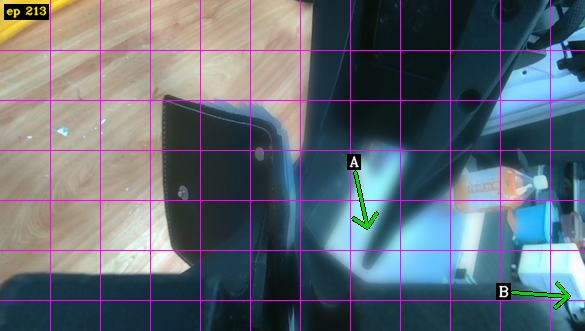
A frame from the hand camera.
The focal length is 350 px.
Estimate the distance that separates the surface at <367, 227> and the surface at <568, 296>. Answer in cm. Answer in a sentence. From the surface at <367, 227> to the surface at <568, 296> it is 383.7 cm.
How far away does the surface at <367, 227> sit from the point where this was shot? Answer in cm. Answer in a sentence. In camera coordinates, the surface at <367, 227> has a depth of 65.9 cm.
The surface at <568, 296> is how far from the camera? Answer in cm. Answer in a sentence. As far as I can tell, the surface at <568, 296> is 334.3 cm from the camera.
